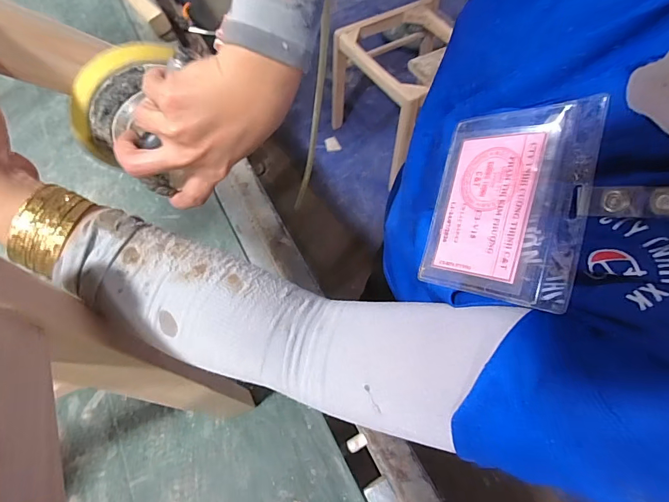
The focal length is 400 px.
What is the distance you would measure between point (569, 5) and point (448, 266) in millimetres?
147

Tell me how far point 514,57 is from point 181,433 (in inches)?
22.10

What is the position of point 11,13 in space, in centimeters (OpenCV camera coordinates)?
(-21.3, -15.7, 26.3)

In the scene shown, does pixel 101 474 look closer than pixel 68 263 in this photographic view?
No

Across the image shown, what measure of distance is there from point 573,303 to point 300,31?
0.212 m

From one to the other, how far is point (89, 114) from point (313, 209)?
1.284m

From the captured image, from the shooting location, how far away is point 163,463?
0.521m

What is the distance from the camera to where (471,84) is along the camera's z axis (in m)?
0.258

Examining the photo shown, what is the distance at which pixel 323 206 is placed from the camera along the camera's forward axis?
1.602 m

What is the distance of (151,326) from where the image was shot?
0.232 meters

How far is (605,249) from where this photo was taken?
176 millimetres

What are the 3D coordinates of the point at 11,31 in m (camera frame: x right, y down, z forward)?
(-0.213, -0.145, 0.263)

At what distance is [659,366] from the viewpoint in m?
0.147

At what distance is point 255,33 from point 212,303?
161 millimetres

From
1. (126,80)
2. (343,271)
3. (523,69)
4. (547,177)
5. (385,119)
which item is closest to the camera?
(547,177)

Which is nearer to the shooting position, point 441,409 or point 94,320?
point 441,409

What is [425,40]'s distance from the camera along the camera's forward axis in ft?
5.753

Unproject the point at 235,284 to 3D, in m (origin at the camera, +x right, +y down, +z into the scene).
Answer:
(-0.060, 0.020, 0.240)

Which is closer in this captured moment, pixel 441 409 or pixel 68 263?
pixel 441 409

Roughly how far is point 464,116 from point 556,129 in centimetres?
6.3

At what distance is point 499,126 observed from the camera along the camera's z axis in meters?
0.222

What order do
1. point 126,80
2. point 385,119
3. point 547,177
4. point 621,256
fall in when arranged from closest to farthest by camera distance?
point 621,256 → point 547,177 → point 126,80 → point 385,119

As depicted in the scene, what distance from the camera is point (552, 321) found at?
7.05 inches
